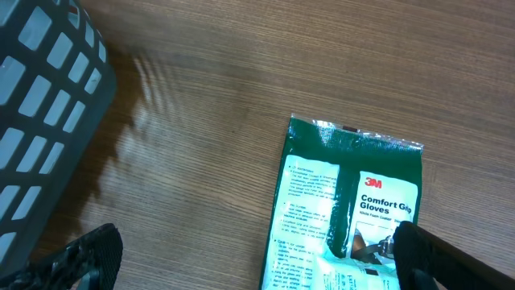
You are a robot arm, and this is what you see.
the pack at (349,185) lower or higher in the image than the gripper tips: higher
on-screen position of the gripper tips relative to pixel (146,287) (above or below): above
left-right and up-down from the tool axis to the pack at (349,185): right 9 centimetres / down 7 centimetres
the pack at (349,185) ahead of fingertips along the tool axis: 13 centimetres
